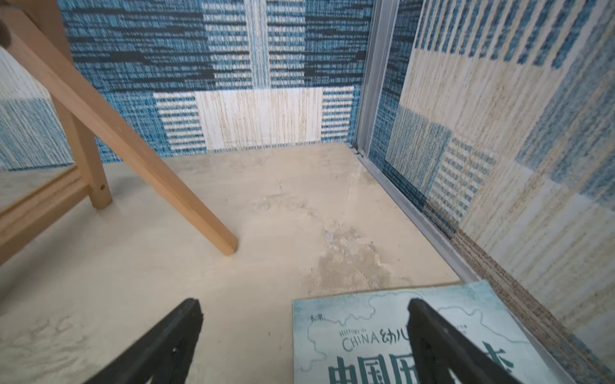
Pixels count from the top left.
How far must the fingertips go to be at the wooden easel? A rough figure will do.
About 194 millimeters straight-line.

